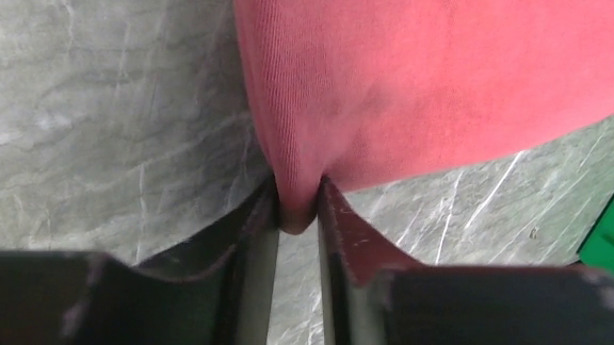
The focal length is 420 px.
tool tip to the cloth located at [437, 22] (cm) = 7.6
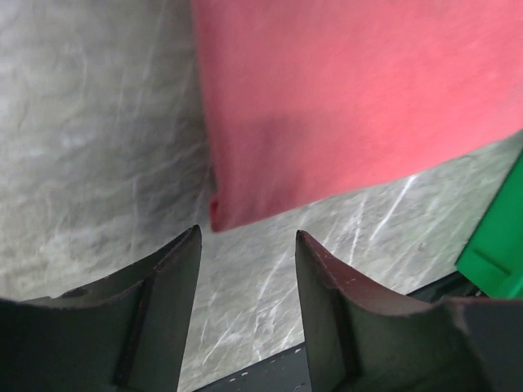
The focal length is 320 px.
tool tip to the cloth located at [333, 97] (cm) = 7.4
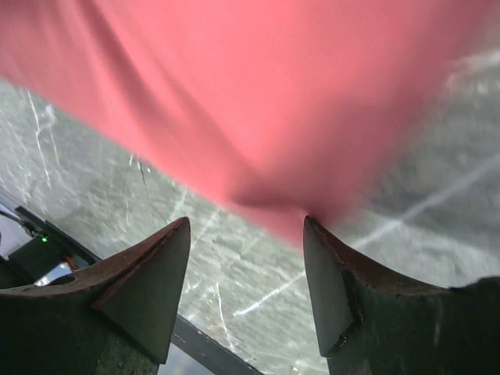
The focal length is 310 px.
tool tip to the cloth located at [276, 105] (cm) = 5.7
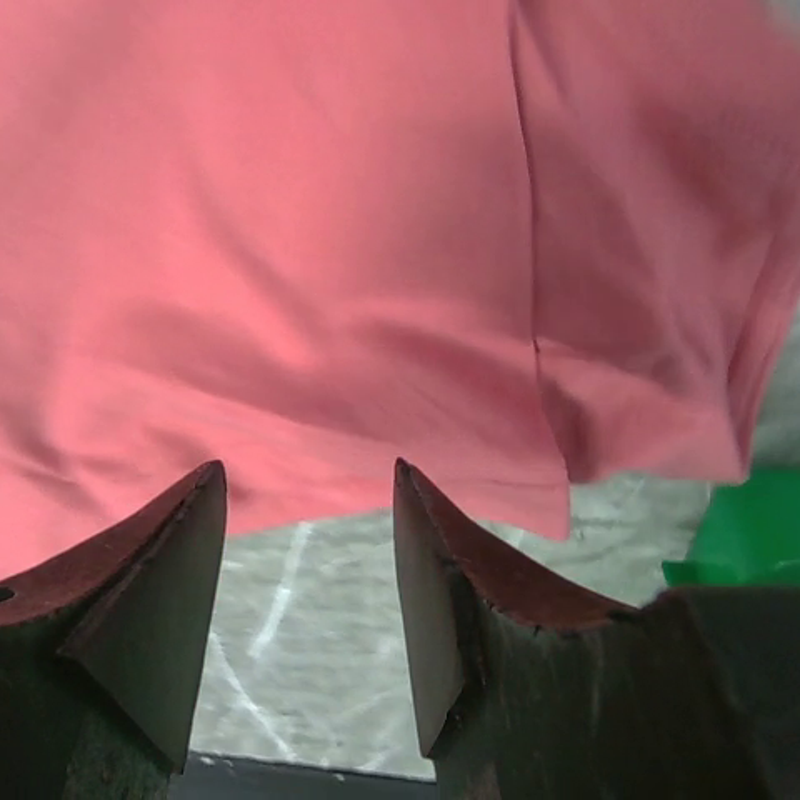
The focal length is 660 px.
tool tip to the green tray located at [777, 529] (cm) = 12.9
